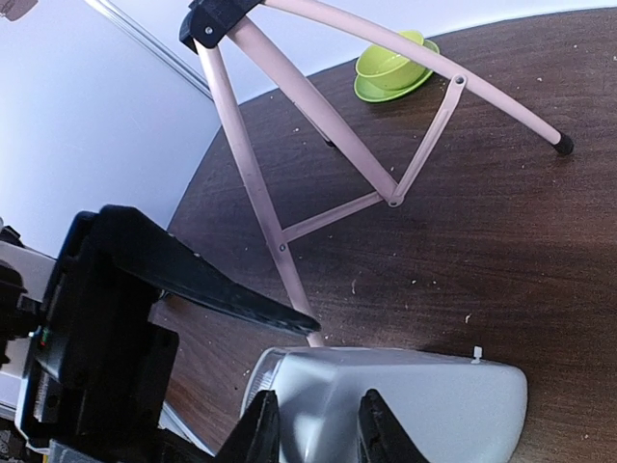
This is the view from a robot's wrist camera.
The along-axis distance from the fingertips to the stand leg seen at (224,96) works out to 0.138m.
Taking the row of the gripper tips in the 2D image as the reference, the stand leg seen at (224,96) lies above it.
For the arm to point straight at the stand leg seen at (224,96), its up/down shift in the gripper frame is 0.087m up.
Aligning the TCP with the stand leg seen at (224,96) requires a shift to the left.
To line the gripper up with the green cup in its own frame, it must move 0.120m up.
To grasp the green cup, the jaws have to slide right.
